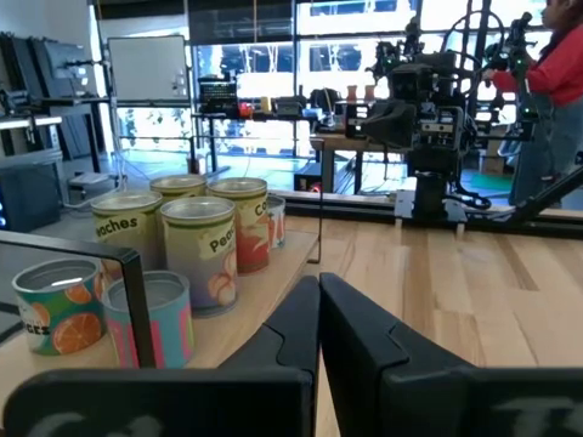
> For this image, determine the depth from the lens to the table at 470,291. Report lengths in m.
0.49 m
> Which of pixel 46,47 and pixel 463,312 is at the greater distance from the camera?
pixel 46,47
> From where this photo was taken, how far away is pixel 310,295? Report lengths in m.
0.09 m
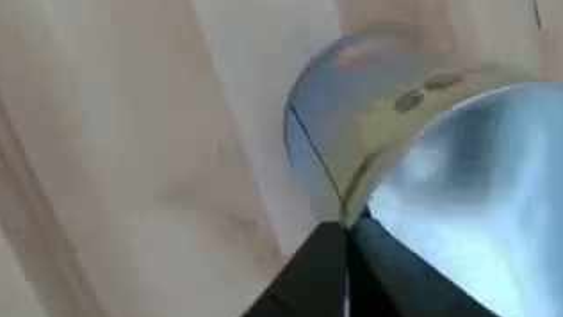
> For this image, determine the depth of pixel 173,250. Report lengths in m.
0.20 m
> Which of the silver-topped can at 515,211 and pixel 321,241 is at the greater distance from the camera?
the silver-topped can at 515,211
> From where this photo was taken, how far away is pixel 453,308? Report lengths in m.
0.07 m
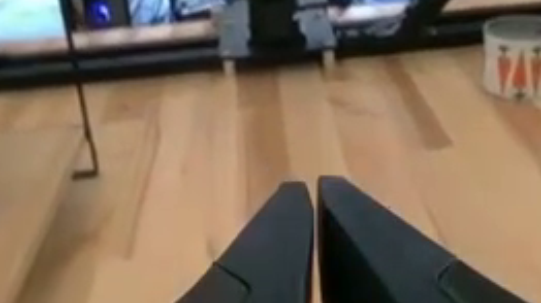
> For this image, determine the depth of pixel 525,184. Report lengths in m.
0.48 m
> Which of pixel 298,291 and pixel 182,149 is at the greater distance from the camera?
pixel 182,149
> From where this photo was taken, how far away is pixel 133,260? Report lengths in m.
0.43 m
